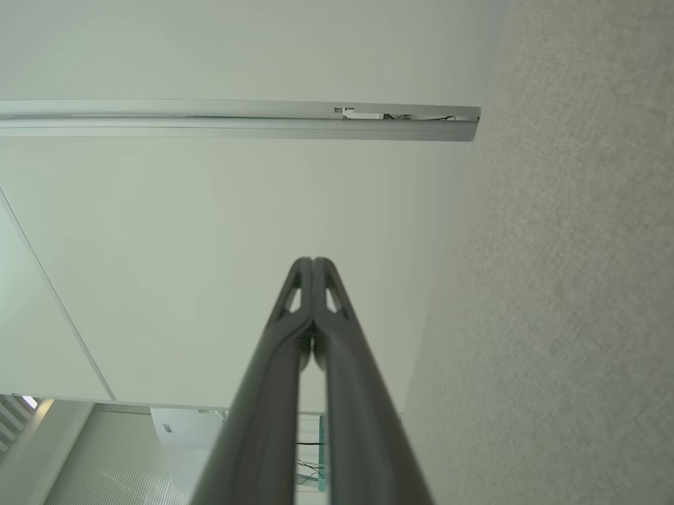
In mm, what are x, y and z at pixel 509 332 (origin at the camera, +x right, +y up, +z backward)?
(129, -60, -265)

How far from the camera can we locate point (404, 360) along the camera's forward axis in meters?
1.041

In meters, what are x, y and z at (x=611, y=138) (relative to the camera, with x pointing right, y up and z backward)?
(0.135, 0.056, -0.172)

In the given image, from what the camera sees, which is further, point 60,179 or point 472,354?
point 60,179

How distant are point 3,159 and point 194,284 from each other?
0.492 metres

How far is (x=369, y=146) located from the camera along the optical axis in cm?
67.4

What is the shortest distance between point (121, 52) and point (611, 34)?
2.315ft

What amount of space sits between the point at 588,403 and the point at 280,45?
0.623m

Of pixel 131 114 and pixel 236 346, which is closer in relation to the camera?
pixel 131 114

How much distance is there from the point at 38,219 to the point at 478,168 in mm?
948

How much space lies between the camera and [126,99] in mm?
624

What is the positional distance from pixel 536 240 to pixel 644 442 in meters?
0.124

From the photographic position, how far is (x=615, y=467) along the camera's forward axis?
16.4 cm

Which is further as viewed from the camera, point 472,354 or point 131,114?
point 131,114

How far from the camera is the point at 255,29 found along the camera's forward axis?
1.834 ft

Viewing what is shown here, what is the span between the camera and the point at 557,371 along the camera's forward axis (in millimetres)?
208

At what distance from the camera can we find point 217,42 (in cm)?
57.1

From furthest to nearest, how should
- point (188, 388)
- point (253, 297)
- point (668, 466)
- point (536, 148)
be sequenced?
point (188, 388) → point (253, 297) → point (536, 148) → point (668, 466)

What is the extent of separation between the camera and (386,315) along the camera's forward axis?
93.2 centimetres

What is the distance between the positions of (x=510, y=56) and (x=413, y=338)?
800 mm

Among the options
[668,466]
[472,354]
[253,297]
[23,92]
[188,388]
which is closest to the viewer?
[668,466]

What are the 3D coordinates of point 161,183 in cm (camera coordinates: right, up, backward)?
(-37.9, 15.0, -71.8)

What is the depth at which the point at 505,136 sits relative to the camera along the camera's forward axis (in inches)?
11.29
